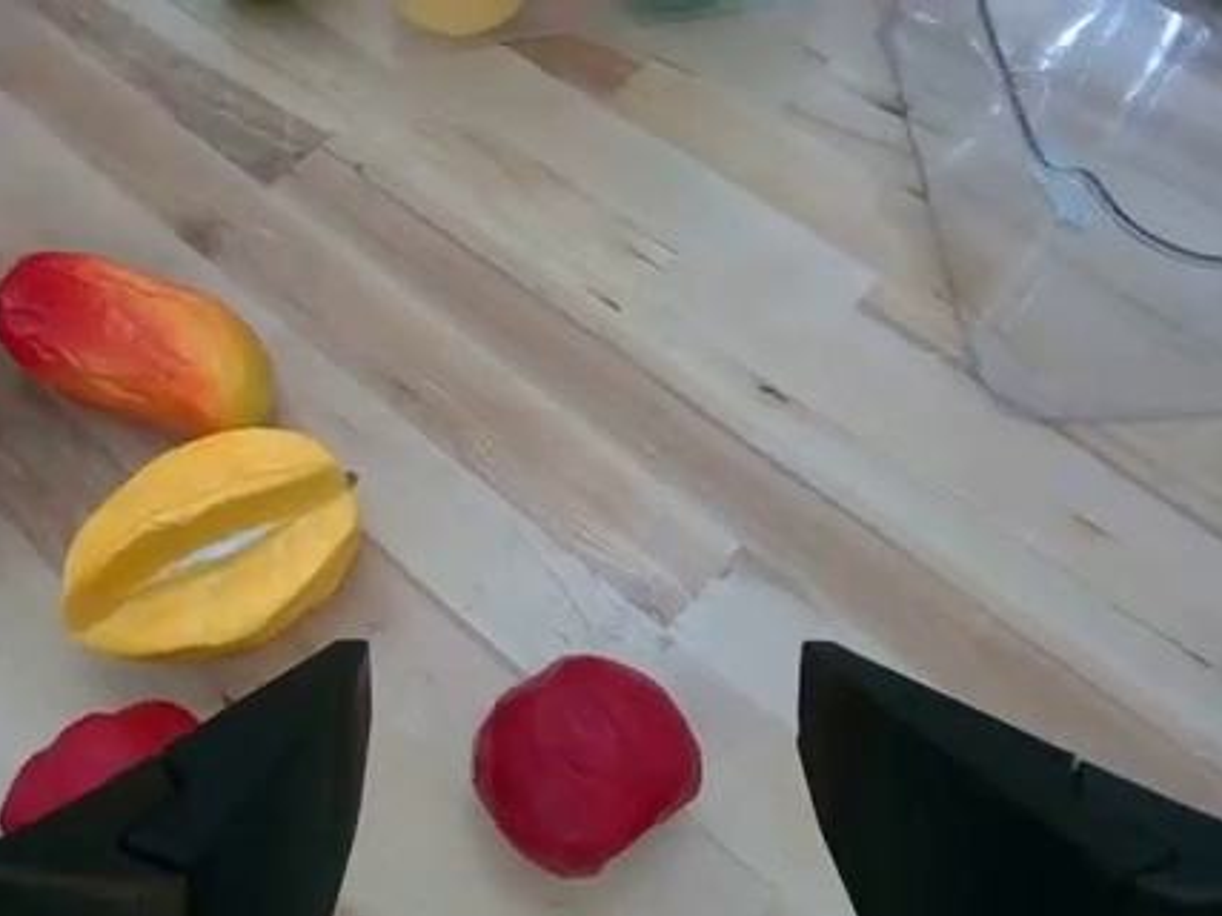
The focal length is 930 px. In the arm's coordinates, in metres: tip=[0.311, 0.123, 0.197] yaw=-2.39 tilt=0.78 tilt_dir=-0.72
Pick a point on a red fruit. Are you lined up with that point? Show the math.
Red fruit: at (579, 759)
Going straight down, the gripper lands at: (589, 817)
Offset right in the picture ≈ -0.003 m
Offset up in the picture ≈ 0.015 m
Picture right, in the arm's axes = (cos(yaw), sin(yaw)) = (cos(-2.39), sin(-2.39)) = (-0.731, -0.683)
Picture up, in the arm's axes = (-sin(yaw), cos(yaw)) = (0.683, -0.731)
Move = offset right × picture right + offset up × picture up = -0.003 × (-0.731, -0.683) + 0.015 × (0.683, -0.731) = (0.012, -0.009) m
Goal = tip + move = (0.311, 0.123) + (0.012, -0.009) = (0.323, 0.114) m
Length of the move = √(0.012² + (-0.009)²) = 0.015 m
Lined up (within 0.02 m)? 0.015 < 0.02, so yes
